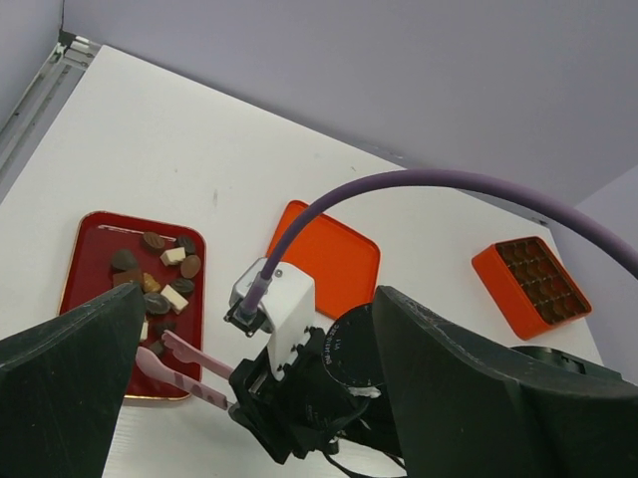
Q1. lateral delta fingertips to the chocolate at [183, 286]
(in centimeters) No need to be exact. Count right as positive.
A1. -11

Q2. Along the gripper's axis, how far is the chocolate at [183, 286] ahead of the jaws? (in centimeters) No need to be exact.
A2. 23

